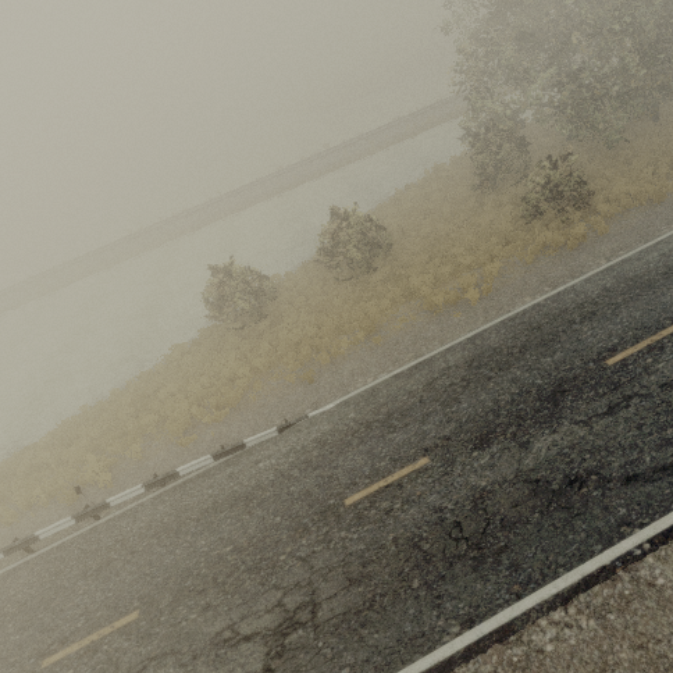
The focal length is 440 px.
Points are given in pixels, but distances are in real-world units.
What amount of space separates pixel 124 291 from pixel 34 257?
32.4m

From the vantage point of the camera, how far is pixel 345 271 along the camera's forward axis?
69.3ft

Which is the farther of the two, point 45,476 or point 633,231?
point 45,476

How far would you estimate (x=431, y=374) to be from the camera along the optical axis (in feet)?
42.8

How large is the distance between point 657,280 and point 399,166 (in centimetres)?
2335

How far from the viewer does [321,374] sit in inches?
608

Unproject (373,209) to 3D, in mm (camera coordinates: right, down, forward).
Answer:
(2330, -7858, 27084)

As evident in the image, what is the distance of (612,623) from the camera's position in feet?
23.3

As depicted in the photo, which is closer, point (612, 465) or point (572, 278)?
point (612, 465)

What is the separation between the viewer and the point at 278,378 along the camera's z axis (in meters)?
16.2

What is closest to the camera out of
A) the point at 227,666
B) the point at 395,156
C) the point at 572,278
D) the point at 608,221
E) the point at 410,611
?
the point at 410,611

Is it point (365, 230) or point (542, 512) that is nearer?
point (542, 512)

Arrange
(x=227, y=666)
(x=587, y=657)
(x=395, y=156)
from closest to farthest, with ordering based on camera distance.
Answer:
(x=587, y=657), (x=227, y=666), (x=395, y=156)

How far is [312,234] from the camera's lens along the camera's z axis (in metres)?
27.7

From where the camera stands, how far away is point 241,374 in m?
16.6

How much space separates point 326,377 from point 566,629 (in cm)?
965

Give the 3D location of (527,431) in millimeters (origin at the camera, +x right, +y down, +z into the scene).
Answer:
(4518, 2231, 10188)

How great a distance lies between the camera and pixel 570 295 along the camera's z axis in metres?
13.4

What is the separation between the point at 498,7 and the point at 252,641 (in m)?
24.7

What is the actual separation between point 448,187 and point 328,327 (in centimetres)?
1329

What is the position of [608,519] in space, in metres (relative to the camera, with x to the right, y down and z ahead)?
(5.18, 3.47, 8.14)

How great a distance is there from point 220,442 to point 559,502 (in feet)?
33.1
